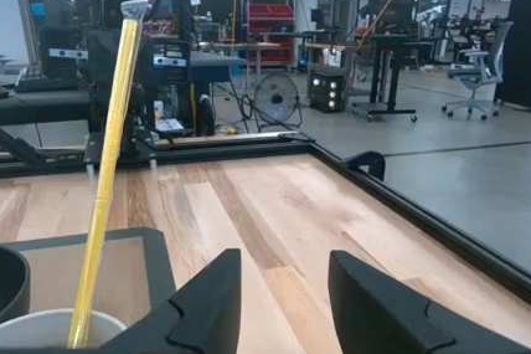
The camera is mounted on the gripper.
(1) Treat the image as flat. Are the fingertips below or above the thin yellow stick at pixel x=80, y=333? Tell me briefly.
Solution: The fingertips appear above the thin yellow stick at pixel x=80, y=333 in the image.
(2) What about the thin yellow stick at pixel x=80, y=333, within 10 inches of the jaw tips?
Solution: yes
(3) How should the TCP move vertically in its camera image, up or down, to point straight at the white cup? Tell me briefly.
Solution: The answer is down.
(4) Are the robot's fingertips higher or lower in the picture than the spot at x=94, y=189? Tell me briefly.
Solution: The robot's fingertips are lower in the picture.
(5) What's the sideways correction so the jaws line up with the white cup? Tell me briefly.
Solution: Looks like 4.5 inches to the left.
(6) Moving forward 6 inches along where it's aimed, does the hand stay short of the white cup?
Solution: no
